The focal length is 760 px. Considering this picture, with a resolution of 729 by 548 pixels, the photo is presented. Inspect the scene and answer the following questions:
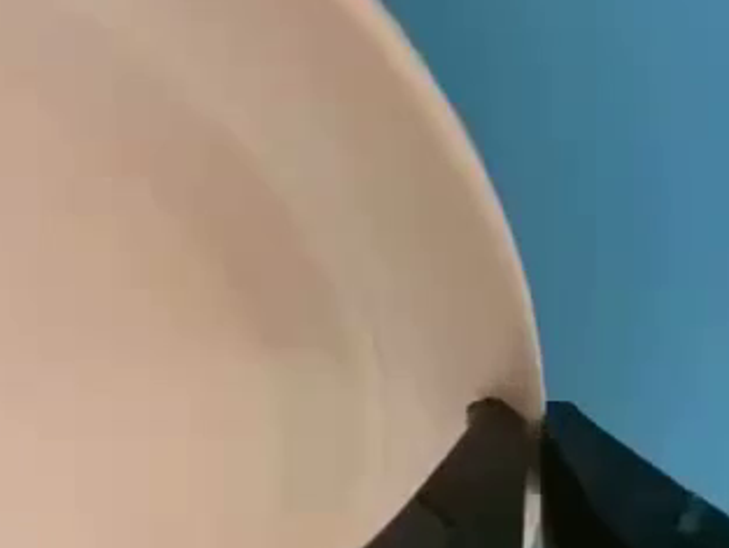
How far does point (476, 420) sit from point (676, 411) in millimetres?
69

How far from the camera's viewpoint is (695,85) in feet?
0.38

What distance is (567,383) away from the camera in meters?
0.14

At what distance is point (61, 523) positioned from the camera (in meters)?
0.15

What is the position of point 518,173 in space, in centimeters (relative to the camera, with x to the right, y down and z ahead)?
(2.5, -1.6, 11.8)

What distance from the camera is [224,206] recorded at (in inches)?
4.85

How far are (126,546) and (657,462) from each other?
0.11 m

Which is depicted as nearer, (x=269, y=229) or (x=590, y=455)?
(x=590, y=455)

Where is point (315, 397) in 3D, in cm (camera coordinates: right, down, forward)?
(-0.8, 2.2, 13.5)

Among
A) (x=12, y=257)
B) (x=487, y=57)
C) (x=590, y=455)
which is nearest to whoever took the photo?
(x=590, y=455)

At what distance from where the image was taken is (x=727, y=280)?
134 mm

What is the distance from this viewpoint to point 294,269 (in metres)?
0.12

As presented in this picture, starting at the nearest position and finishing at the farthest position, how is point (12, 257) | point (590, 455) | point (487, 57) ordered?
1. point (590, 455)
2. point (487, 57)
3. point (12, 257)

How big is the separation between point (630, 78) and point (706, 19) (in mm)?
15

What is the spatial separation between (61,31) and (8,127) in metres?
0.02

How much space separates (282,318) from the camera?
5.12 inches

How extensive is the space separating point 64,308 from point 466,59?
0.08 meters

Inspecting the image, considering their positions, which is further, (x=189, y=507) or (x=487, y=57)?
(x=189, y=507)

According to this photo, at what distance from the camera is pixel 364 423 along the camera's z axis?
134mm

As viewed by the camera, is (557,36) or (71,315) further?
(71,315)

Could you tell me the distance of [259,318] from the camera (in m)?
0.13

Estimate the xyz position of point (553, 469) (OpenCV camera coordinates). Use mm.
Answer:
(22, 23, 86)

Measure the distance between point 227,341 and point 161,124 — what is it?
0.04 metres
